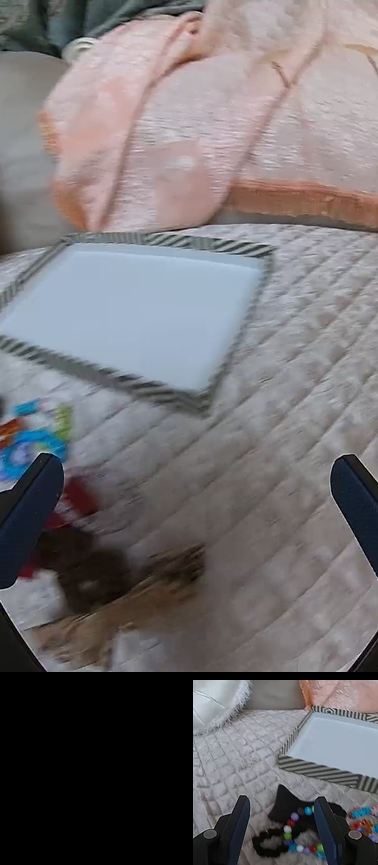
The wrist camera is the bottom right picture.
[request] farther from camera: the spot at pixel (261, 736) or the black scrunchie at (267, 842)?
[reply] spot at pixel (261, 736)
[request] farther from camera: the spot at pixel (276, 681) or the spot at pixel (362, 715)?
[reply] spot at pixel (276, 681)
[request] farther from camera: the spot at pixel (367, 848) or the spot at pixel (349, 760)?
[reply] spot at pixel (349, 760)
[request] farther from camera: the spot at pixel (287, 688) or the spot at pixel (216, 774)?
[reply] spot at pixel (287, 688)
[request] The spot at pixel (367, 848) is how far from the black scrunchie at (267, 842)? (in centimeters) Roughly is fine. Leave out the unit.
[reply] 18
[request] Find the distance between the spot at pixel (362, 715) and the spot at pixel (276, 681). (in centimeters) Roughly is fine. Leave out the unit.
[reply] 30
